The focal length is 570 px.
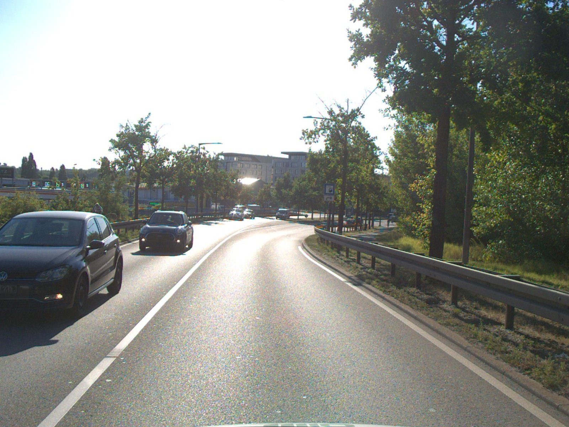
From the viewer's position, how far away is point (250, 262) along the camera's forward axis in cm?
1750

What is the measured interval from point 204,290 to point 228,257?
777 cm

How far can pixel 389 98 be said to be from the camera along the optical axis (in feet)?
41.7

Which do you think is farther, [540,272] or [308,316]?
[540,272]

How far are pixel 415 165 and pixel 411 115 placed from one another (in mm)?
20502

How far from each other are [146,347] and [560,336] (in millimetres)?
4991

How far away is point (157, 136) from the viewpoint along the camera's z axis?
123 feet

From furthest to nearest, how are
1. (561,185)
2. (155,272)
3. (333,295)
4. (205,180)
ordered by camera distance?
1. (205,180)
2. (561,185)
3. (155,272)
4. (333,295)

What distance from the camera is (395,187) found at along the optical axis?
39.0 metres

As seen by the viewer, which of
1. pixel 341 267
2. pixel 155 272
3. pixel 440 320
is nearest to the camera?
pixel 440 320

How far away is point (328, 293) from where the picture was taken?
36.2 feet

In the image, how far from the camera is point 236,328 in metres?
7.64

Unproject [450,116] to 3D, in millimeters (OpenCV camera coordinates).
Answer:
(3598, -2014, 12521)

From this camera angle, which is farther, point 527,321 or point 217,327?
point 527,321

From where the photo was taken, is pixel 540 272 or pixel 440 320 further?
pixel 540 272

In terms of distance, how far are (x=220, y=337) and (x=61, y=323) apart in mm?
2368

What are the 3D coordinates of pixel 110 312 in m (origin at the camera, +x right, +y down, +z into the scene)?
(-2.60, 1.42, 8.59)

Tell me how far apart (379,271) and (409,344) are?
7.67 metres

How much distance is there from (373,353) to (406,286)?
5379 millimetres

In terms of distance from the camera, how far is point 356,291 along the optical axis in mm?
11281

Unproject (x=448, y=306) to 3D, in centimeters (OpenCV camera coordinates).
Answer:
(265, 143, 935)

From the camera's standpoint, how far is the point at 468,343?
22.1ft

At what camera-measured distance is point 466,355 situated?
20.8 feet
